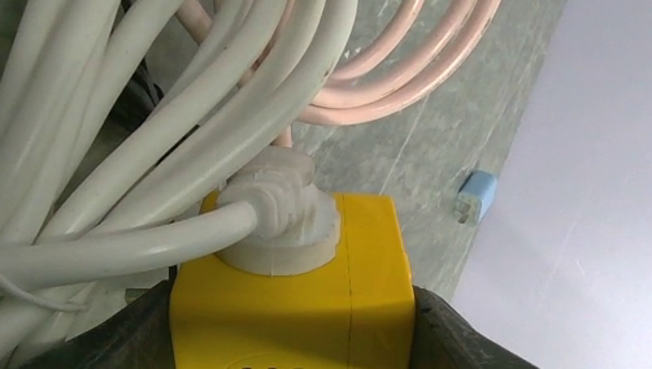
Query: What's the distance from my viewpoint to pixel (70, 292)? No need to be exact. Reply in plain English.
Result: Pixel (70, 292) has a depth from the camera of 10 centimeters.
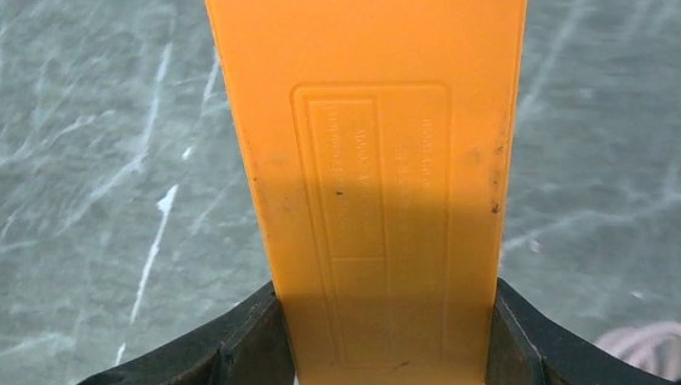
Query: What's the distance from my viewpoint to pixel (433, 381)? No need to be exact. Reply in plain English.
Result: Pixel (433, 381) has a depth from the camera of 13 centimeters.
